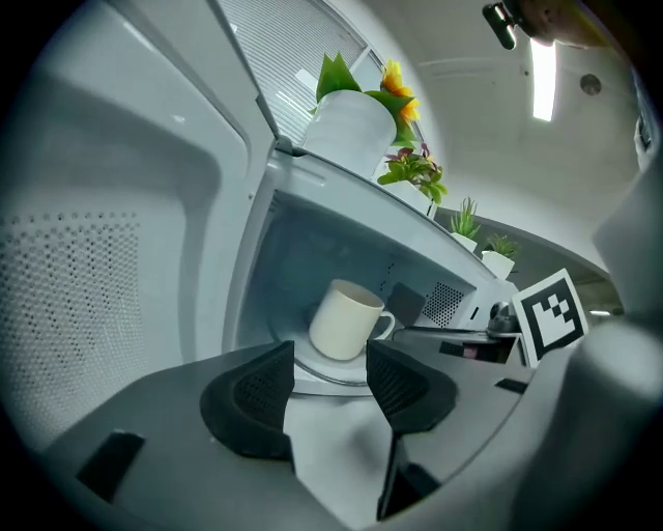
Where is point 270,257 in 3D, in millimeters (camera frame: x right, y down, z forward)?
(-141, -17, 345)

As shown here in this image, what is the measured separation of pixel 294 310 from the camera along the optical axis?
0.292 m

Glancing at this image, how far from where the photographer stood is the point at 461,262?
155 mm

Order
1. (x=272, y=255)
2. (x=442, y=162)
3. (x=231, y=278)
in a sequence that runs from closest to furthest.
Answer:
(x=231, y=278), (x=272, y=255), (x=442, y=162)

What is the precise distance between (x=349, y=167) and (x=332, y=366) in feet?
0.767

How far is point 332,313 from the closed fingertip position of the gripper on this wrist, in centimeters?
7.9

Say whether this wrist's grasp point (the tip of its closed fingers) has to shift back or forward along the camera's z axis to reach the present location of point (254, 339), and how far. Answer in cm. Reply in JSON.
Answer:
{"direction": "forward", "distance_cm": 6.1}

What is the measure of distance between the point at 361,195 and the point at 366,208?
1.1cm

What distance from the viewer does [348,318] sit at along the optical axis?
18.0cm

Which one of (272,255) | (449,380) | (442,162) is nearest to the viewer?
(449,380)

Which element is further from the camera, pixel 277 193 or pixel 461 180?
pixel 461 180

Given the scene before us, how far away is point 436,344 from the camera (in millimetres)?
118

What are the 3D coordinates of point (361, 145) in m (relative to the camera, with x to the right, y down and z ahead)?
(0.029, -0.121, 0.134)

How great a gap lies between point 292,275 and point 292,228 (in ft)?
0.380

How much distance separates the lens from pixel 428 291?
0.262m

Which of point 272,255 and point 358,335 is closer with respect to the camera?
point 358,335

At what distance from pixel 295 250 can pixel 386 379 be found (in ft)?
1.124

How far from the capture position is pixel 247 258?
0.107 metres

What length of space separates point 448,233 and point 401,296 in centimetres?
21.6

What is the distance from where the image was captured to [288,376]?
0.083m

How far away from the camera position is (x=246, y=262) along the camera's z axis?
0.108 meters

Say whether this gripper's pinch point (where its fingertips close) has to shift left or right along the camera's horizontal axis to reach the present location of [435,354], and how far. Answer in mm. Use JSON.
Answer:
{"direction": "right", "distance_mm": 44}

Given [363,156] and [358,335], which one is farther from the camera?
[358,335]

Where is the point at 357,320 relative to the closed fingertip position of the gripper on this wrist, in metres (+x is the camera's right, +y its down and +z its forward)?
(0.023, 0.014, 0.071)

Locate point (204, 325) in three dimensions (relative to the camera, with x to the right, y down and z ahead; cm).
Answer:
(-7.7, 3.6, 7.5)

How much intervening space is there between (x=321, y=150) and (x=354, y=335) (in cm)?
21.2

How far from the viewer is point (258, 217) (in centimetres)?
10.3
